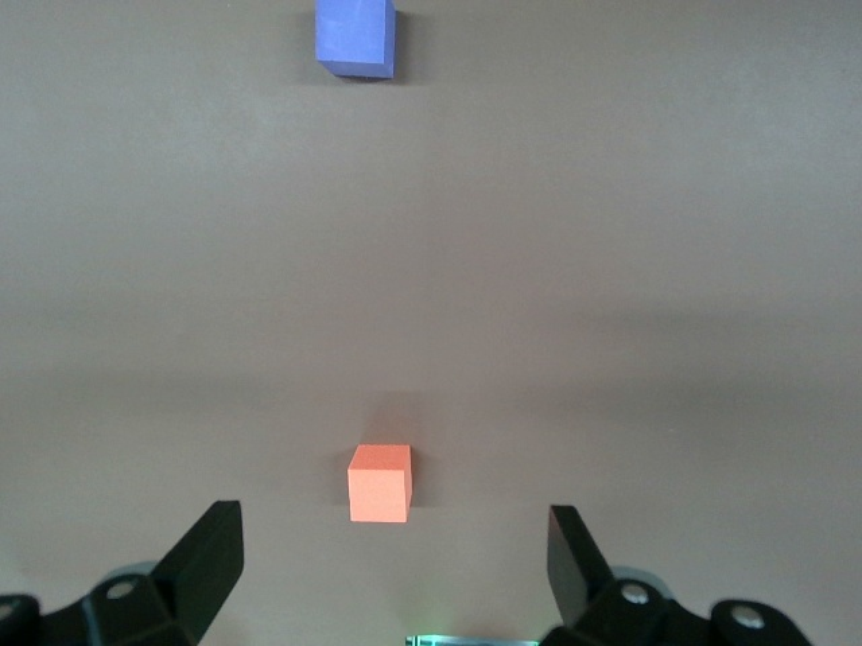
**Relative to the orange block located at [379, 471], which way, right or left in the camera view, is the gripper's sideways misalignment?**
Right

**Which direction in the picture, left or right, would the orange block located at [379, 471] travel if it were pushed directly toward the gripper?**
Right

